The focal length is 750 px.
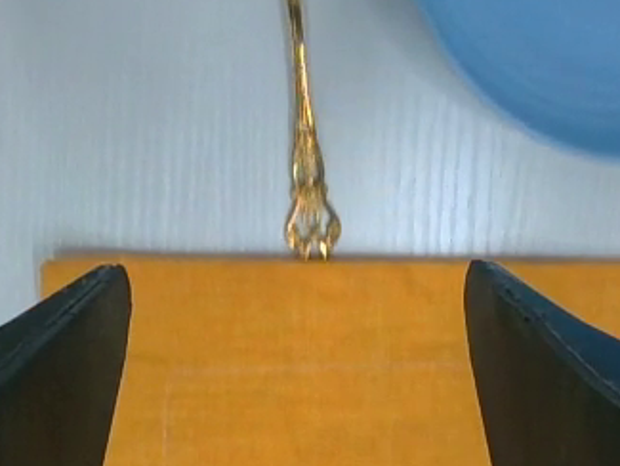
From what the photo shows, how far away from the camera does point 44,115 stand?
254mm

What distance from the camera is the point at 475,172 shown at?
0.285 metres

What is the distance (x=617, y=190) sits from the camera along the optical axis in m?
0.296

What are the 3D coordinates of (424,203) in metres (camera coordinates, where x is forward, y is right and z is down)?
(0.285, 0.043, -0.012)

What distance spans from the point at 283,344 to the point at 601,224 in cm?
13.5

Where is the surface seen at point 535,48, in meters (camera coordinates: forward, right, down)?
(0.269, 0.082, -0.067)

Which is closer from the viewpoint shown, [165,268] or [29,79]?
[29,79]

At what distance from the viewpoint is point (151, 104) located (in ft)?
0.850

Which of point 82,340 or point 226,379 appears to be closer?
point 82,340

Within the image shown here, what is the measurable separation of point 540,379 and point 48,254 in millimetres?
207

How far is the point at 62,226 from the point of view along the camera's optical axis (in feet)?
0.871

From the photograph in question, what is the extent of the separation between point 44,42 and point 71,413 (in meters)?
0.172

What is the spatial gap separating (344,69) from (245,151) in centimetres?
4.6

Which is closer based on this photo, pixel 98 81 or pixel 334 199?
pixel 98 81

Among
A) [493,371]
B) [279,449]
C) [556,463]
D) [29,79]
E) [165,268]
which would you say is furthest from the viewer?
[279,449]

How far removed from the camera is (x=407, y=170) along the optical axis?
0.281 metres

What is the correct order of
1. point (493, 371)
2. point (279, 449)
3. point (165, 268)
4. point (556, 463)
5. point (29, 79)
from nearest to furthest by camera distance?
point (556, 463), point (493, 371), point (29, 79), point (165, 268), point (279, 449)

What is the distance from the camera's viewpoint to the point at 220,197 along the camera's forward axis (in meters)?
0.272

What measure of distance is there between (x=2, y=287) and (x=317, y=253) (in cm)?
11.6

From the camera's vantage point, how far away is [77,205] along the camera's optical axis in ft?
0.868

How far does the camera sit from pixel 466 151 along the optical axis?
0.282 m

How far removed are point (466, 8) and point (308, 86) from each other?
0.203ft

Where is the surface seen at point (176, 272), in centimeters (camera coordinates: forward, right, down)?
(27.6, -4.9, 1.4)
